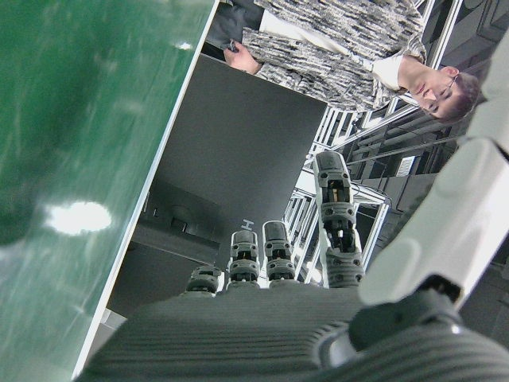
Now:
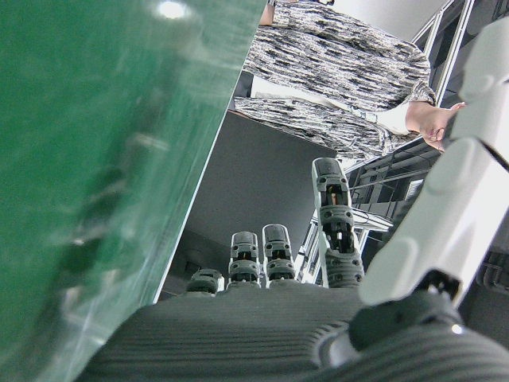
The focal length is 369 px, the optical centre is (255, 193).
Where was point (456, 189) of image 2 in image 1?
moved
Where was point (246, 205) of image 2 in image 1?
[232, 159]
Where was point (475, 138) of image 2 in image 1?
moved
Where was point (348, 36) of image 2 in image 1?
out of view
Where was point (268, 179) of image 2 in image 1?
[254, 131]
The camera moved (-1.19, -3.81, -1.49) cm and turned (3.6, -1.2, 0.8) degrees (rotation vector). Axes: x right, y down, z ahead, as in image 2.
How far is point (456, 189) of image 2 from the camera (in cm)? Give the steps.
In image 1: it moved, so can't triangulate
Depth: about 7.0 cm
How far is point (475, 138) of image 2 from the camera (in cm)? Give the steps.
In image 1: it moved, so can't triangulate
Depth: about 7.3 cm
